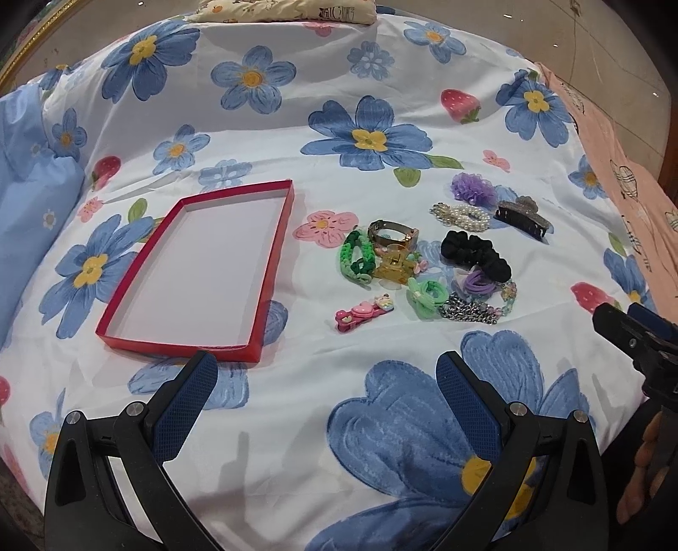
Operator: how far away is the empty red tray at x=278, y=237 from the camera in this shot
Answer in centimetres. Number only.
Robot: 29.8
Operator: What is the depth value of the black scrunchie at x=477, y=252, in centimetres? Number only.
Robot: 25.6
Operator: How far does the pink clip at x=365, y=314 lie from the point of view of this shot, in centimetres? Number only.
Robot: 23.1
